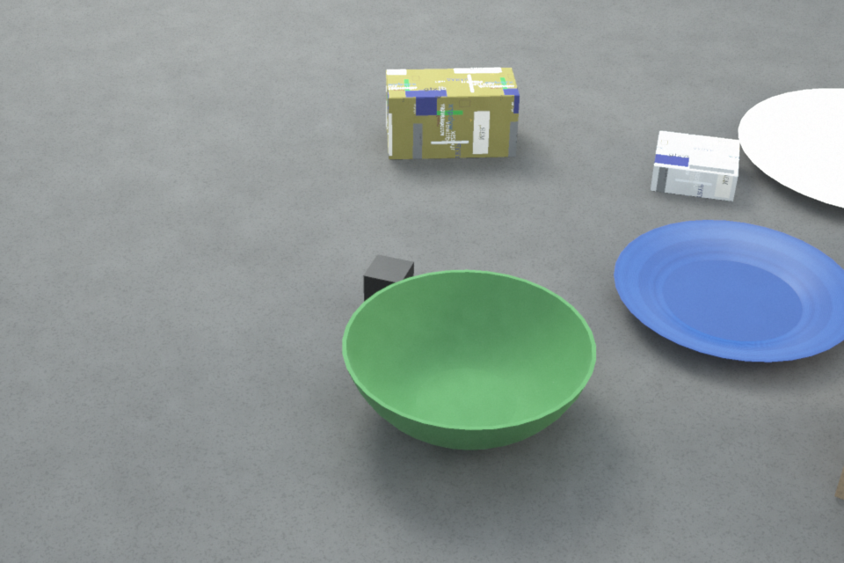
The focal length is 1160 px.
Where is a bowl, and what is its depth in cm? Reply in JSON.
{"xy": [469, 357], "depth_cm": 90.9}
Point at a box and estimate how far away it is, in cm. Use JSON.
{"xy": [452, 113], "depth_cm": 114.6}
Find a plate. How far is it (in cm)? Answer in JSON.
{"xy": [733, 290], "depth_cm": 98.8}
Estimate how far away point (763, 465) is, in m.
0.823
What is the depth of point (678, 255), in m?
1.023
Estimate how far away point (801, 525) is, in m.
0.778
